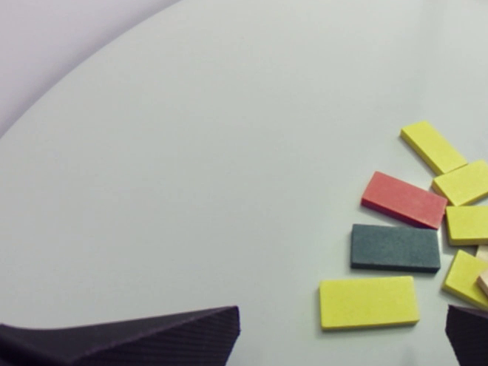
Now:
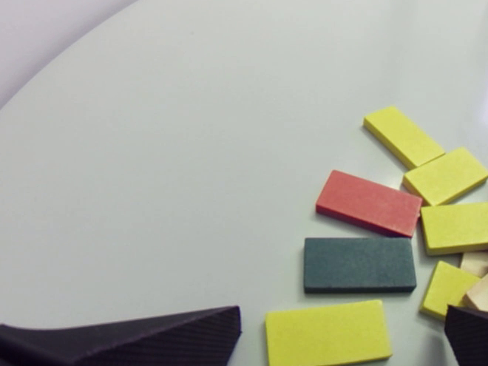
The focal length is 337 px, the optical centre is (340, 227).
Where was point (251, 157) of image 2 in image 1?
[306, 156]
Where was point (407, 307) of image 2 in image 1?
[432, 284]
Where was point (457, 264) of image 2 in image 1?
[473, 253]
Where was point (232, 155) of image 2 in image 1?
[289, 153]
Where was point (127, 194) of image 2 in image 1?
[193, 178]
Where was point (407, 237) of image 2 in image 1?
[434, 229]
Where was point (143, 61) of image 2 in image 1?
[198, 60]
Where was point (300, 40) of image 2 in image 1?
[344, 54]
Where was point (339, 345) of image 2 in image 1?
[378, 309]
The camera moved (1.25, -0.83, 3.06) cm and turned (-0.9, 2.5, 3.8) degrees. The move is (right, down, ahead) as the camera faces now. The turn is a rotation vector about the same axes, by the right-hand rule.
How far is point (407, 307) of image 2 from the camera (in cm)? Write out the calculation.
Same point in image 1: (432, 284)
Lens distortion: small
Without the rotation = (432, 284) rotated by (0.9, -2.5, -3.8) degrees = (420, 272)
Parallax in y = 272 - 307 = -35 px
Pixels from centre = 272 - 227 = 45 px
Depth = (focal length × move down - pixels from centre × move ahead) / parallax = (337 × (-0.83) - 45 × 3.06) / (-35) = (-279.71 - 137.7) / (-35) = -417.41 / (-35) = 11.9 cm
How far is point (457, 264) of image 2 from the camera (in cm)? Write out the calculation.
Same point in image 1: (473, 253)
Lens distortion: too large to triangulate
Depth by eye ≈ 13.1 cm
